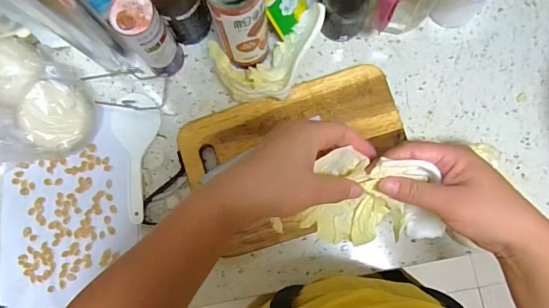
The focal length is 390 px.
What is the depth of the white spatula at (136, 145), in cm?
57.2
